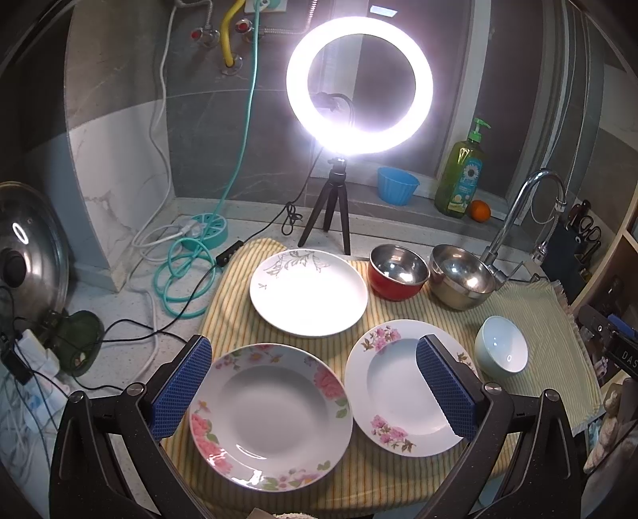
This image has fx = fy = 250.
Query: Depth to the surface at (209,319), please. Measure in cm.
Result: Roughly 32.5 cm
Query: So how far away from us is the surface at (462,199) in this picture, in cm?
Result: Roughly 54.3 cm
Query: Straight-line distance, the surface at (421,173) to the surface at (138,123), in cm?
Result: Roughly 73.1 cm
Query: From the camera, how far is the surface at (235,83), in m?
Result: Roughly 0.391 m
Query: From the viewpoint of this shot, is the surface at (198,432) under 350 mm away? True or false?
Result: True
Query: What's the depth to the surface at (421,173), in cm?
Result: Roughly 63.5 cm
